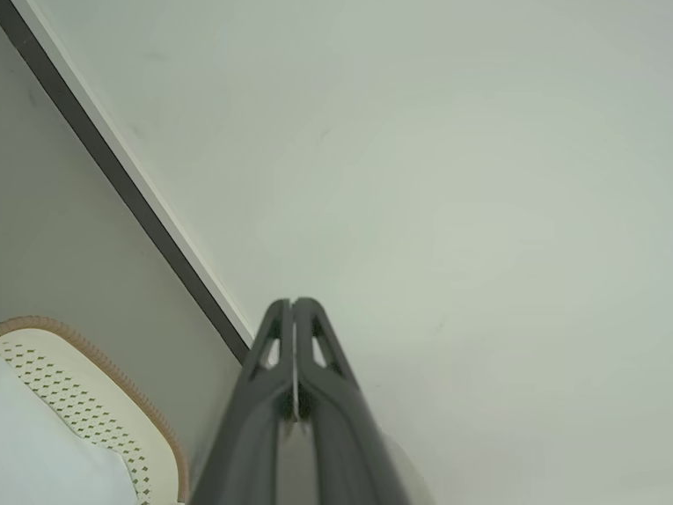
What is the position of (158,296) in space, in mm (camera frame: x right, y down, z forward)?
(-324, 81, 748)

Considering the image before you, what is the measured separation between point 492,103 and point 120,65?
1.775ft

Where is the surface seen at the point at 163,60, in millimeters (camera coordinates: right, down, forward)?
(-253, -282, 614)

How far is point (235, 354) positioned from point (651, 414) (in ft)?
2.911

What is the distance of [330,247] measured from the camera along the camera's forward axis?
0.769m

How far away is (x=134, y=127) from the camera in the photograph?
2.182 feet

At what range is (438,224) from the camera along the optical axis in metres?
0.736

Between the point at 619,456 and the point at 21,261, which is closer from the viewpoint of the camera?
the point at 21,261

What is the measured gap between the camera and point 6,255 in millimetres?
495

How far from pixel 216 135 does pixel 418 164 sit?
0.316 metres

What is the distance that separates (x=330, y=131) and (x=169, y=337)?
17.82 inches

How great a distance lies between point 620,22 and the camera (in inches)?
22.89

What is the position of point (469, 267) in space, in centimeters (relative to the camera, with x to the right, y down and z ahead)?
(22.8, 2.8, 77.7)

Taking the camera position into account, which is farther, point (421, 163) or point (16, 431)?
point (421, 163)

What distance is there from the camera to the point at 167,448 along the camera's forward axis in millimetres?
471

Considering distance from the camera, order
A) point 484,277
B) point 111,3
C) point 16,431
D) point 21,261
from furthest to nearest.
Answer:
point 484,277 > point 111,3 > point 21,261 > point 16,431

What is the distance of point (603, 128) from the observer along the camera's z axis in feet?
2.127

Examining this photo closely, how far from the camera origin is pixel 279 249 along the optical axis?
2.545 ft

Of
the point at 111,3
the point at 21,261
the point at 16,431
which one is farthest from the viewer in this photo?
the point at 111,3

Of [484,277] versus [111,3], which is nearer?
[111,3]

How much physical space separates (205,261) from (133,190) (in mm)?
182

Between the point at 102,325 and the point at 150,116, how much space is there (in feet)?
1.098

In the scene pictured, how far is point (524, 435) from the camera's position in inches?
39.37
